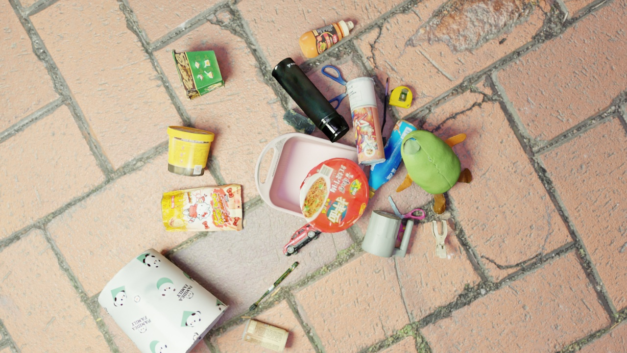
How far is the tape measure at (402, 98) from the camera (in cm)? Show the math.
Opposite edges: (389, 97), (413, 97)
Physical span ~ 6.2 cm
Span in pixels = 413 - 389 = 24 px
Focal length ~ 450 px
Distance from the camera = focal length * physical span / span in pixels = 450 * 6.2 / 24 = 116.2 cm
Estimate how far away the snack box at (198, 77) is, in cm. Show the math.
Opposite edges: (174, 50), (190, 99)
Physical span ~ 13.4 cm
Span in pixels = sqrt((190 - 174)**2 + (99 - 50)**2) = 52 px
Distance from the camera = focal length * physical span / span in pixels = 450 * 13.4 / 52 = 116.0 cm
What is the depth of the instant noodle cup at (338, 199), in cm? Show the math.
Opposite edges: (334, 158), (334, 232)
Physical span ~ 18.9 cm
Span in pixels = 232 - 158 = 74 px
Distance from the camera = focal length * physical span / span in pixels = 450 * 18.9 / 74 = 114.9 cm
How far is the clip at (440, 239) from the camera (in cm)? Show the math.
Opposite edges: (442, 220), (445, 258)
Physical span ~ 10.2 cm
Span in pixels = sqrt((445 - 442)**2 + (258 - 220)**2) = 38 px
Distance from the camera = focal length * physical span / span in pixels = 450 * 10.2 / 38 = 120.8 cm
